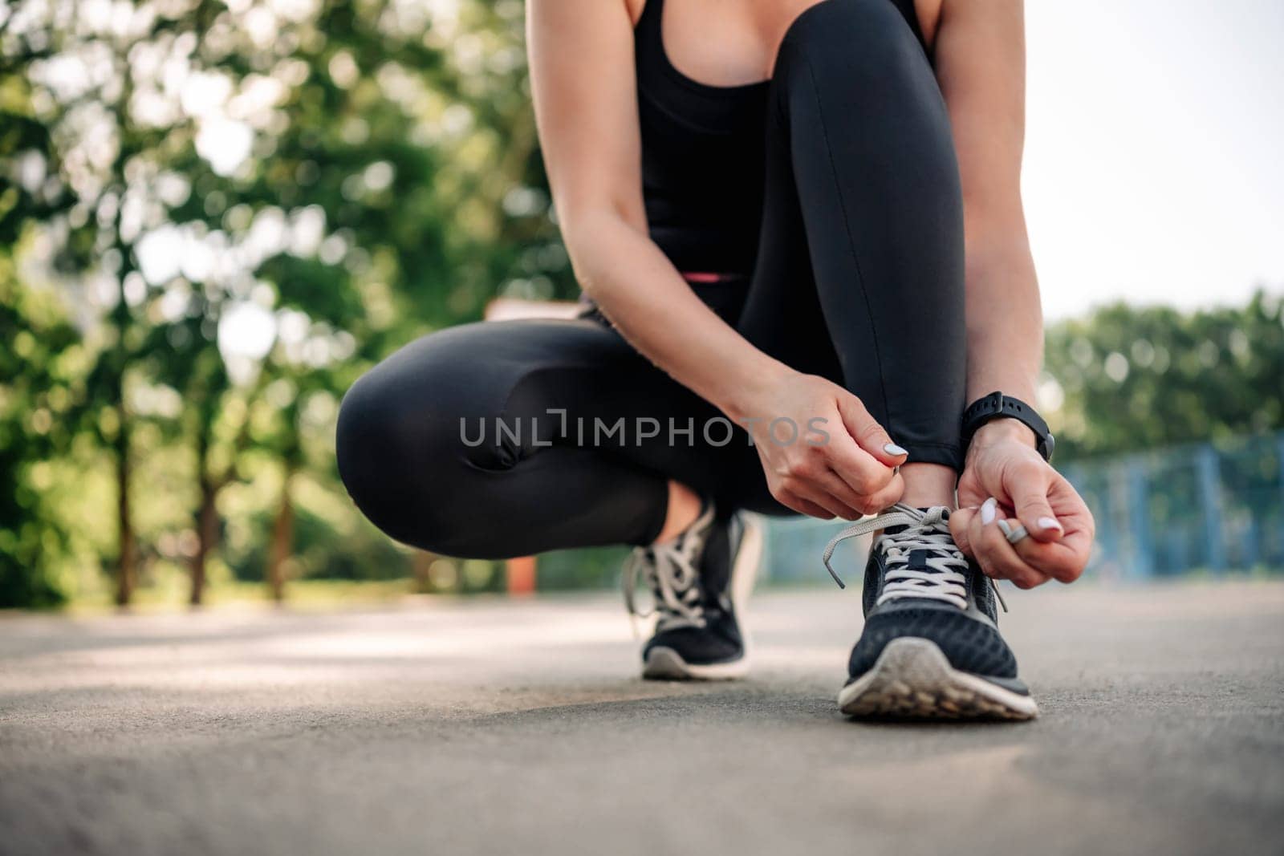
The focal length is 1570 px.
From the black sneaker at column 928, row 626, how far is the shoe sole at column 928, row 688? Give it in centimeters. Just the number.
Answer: 3.3
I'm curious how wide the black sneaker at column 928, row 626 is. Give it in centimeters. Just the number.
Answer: 8.1
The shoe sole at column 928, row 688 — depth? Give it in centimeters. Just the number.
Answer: 82.6
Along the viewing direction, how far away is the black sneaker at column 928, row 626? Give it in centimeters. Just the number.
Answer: 83.9
